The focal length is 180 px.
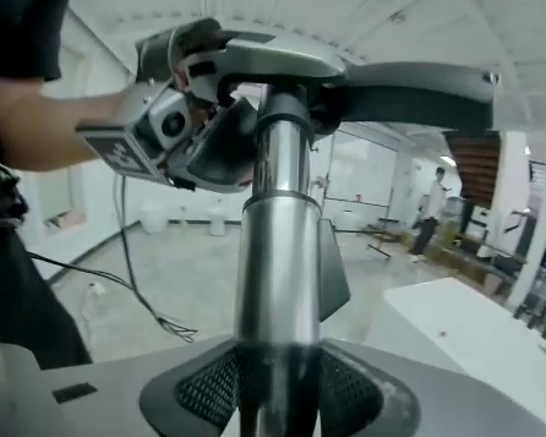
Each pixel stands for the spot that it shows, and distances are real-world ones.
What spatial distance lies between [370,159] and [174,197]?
3.510 metres

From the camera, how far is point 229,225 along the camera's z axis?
12.740ft

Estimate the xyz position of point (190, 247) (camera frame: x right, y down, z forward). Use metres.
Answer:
(-1.190, 0.399, 2.522)

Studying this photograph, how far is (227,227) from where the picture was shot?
375.0 centimetres

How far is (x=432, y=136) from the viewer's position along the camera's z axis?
3.399 meters

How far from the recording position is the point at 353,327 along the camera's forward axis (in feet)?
3.970

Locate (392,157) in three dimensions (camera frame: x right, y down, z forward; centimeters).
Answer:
(183.8, -100.9, 256.4)

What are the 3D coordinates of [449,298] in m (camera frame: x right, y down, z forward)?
(0.921, 0.381, 0.667)

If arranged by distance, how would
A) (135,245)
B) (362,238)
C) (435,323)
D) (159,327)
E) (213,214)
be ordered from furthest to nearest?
(362,238), (213,214), (135,245), (159,327), (435,323)

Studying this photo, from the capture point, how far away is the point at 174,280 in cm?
166.4

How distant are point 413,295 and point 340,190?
6.547 ft

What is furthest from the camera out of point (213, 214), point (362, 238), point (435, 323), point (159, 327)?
point (362, 238)

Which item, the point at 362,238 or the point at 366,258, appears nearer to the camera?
the point at 366,258

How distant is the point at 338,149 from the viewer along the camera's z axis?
235.9 centimetres

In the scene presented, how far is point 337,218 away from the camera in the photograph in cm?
419.4

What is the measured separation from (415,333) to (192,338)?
4.089 feet

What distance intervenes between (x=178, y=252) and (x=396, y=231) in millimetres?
4530

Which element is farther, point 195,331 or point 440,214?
point 440,214

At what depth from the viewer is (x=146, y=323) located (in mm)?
1063

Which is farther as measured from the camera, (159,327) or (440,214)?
(440,214)

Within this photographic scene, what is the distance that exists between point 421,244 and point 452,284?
2523 millimetres

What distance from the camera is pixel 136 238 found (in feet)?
8.777

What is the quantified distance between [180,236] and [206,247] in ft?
2.275
